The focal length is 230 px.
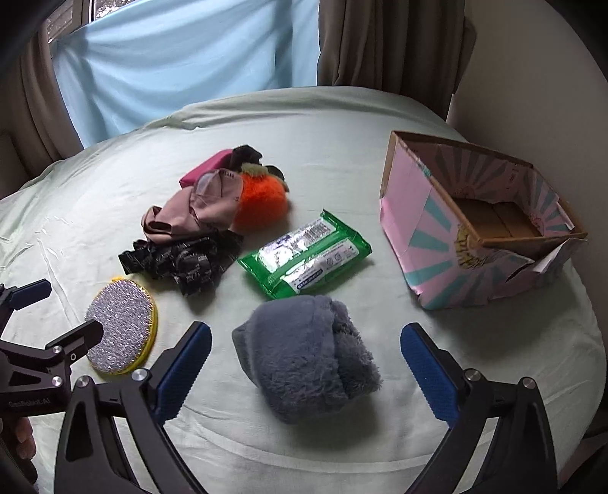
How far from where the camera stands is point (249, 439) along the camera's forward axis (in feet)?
0.44

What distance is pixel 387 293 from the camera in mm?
217

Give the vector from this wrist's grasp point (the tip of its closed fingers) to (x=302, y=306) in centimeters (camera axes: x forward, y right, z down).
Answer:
(1.4, -0.2, -0.8)

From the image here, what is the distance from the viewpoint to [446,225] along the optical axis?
0.15 metres

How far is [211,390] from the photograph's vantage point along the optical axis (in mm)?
158

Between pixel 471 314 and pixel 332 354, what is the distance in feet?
0.58

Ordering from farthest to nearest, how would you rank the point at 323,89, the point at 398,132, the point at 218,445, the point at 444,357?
1. the point at 323,89
2. the point at 398,132
3. the point at 218,445
4. the point at 444,357

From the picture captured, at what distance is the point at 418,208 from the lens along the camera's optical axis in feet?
0.63

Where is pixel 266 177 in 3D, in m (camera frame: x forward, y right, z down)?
(0.251, -0.043, -0.094)

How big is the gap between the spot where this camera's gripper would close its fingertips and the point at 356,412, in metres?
0.09

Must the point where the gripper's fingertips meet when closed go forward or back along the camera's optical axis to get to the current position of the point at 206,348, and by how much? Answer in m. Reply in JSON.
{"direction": "back", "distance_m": 0.028}

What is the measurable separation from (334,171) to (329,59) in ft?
1.89

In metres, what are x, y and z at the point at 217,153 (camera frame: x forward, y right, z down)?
(0.314, -0.133, -0.163)

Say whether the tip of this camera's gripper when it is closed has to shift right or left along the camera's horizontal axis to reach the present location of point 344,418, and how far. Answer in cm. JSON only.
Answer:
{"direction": "right", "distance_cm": 2.9}

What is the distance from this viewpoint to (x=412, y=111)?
0.54 m

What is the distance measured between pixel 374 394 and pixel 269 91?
0.71 metres

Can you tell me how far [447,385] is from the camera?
6.1 centimetres

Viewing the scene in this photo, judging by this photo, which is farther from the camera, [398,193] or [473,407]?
[398,193]

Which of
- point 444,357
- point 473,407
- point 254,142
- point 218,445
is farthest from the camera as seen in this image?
point 254,142

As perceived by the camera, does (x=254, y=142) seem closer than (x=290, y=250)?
No

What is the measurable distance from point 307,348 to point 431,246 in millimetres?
137

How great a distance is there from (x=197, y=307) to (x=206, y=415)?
0.338 ft

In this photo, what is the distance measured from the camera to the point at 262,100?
0.52m

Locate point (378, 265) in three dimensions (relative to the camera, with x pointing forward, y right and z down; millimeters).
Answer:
(237, 77, 6)

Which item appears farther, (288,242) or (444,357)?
(288,242)

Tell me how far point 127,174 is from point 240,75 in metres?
0.67

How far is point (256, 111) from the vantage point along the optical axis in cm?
51.0
